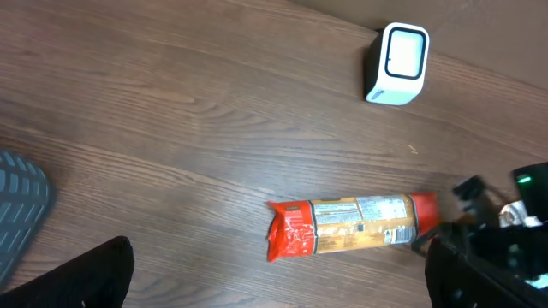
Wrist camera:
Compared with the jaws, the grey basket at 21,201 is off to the left.
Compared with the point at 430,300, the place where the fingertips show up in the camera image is higher.
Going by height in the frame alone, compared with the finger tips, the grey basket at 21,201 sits higher.
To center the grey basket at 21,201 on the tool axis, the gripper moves 30 centimeters to the left and 12 centimeters down.
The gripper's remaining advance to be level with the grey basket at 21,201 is 19 centimeters.
